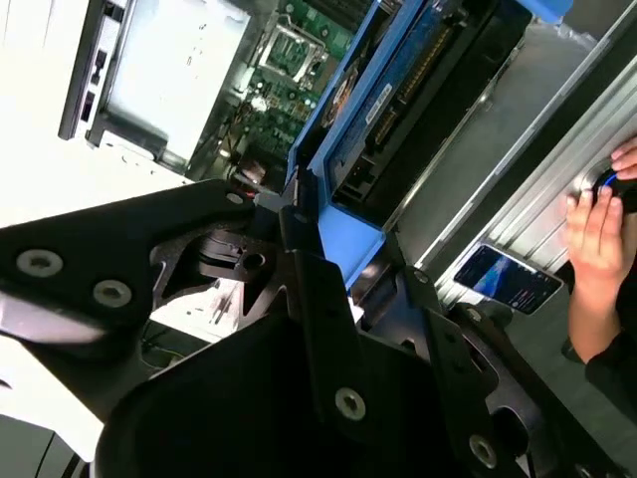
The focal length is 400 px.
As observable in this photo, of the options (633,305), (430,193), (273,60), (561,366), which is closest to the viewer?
(273,60)

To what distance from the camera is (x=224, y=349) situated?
0.234 feet

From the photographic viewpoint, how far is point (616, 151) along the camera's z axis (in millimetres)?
492

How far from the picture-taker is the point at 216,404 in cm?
6.1

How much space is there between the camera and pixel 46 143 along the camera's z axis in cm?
49.5

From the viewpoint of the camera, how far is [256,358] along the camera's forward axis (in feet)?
0.238

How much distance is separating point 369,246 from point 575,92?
0.269m

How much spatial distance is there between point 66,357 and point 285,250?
5.2 centimetres

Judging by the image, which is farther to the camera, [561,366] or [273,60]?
[561,366]

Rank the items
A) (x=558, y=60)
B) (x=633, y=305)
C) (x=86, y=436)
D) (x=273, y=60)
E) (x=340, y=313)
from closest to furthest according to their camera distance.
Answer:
(x=86, y=436)
(x=340, y=313)
(x=558, y=60)
(x=273, y=60)
(x=633, y=305)

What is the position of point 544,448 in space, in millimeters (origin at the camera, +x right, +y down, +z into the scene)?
(51, 48, 88)

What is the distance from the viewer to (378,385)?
7.8 centimetres

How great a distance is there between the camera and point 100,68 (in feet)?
0.969

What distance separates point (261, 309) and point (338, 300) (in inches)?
0.95

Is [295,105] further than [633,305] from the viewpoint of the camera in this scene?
No

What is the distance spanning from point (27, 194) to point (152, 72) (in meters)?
0.356

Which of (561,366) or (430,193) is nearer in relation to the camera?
(430,193)

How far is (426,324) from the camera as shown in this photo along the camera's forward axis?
0.099 meters

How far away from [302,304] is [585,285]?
646mm

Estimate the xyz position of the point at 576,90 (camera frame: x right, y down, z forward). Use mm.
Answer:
(200, -113, 300)

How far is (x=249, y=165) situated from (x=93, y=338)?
34.0cm

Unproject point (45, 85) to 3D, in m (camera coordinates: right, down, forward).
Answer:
(-0.320, -0.179, 0.459)

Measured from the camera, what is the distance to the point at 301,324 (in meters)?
0.078
